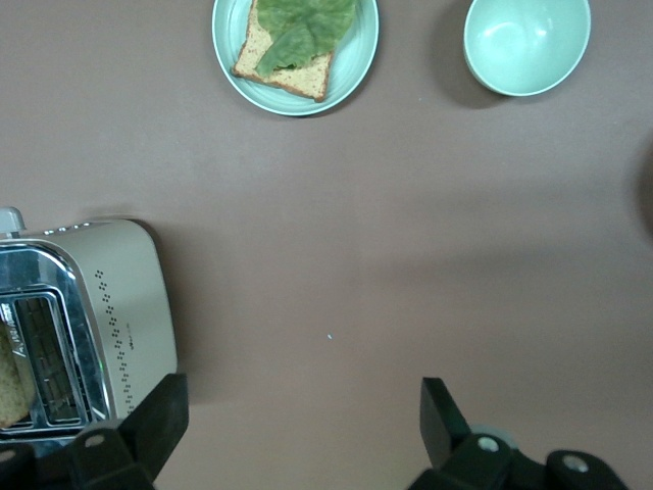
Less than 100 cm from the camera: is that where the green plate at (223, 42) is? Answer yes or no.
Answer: Yes
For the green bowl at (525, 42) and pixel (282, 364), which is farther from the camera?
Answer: Pixel (282, 364)
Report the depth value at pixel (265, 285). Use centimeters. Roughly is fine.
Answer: Approximately 55 cm
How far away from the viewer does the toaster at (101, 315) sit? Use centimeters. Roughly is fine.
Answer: Approximately 41 cm
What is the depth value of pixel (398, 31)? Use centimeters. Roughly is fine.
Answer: Approximately 48 cm
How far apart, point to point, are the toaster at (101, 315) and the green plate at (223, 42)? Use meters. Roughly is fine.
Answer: Approximately 0.35 m
